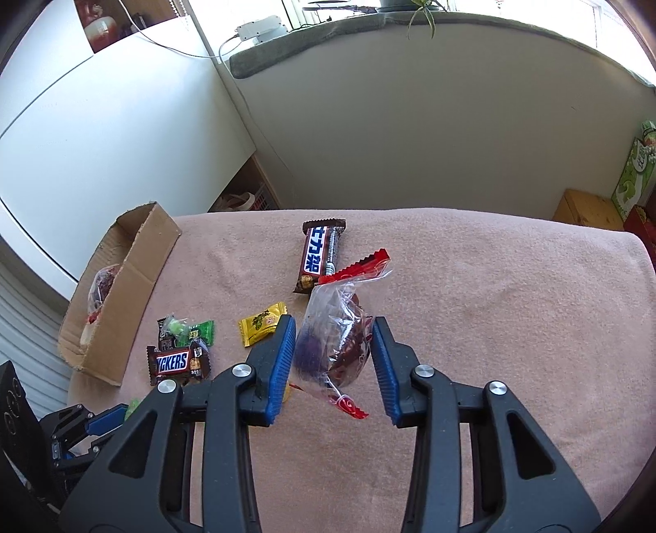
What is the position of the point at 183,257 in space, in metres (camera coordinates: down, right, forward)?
(-0.001, -0.195, 0.298)

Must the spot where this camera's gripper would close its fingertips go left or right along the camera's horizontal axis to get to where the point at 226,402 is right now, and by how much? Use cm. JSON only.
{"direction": "left", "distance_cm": 3.1}

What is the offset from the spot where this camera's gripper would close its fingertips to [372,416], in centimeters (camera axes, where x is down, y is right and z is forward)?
(6.8, 2.8, 1.2)

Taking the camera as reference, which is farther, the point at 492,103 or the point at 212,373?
the point at 492,103

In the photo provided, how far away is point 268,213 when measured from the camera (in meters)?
0.298

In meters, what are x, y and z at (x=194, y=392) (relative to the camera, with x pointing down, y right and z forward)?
(0.045, -0.046, 0.068)

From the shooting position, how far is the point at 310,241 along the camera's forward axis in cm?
22.3

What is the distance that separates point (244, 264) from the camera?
0.837ft

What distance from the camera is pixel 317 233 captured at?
226 mm

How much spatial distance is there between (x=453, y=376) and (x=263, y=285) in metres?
0.181

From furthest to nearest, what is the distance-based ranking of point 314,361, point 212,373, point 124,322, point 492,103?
point 492,103
point 124,322
point 212,373
point 314,361

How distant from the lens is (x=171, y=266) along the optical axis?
0.296 m

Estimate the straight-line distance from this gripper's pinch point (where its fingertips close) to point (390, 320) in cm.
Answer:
6.8

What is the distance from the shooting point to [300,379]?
107 millimetres

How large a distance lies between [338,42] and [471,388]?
620 millimetres

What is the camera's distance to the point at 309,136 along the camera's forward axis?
0.636 m

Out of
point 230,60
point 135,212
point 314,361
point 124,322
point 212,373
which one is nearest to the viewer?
point 314,361

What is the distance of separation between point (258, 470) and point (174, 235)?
0.325 metres

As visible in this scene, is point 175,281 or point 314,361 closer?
point 314,361

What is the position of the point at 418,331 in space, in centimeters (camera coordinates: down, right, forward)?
(5.2, 6.3, 16.6)

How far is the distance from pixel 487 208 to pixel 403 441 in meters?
0.712

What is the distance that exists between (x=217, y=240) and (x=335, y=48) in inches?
19.16

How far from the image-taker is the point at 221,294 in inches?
9.51

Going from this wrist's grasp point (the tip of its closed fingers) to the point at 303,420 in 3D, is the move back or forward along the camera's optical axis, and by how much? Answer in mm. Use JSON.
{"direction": "forward", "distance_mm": 22}

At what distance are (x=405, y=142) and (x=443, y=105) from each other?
0.469 ft

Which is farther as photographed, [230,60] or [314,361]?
[230,60]

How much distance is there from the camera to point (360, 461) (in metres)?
0.123
